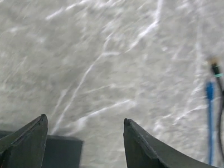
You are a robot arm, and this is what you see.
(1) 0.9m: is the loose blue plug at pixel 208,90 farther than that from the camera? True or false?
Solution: False.
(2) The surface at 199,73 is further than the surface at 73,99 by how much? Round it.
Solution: 0.15m.
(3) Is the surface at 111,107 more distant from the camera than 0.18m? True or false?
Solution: True.
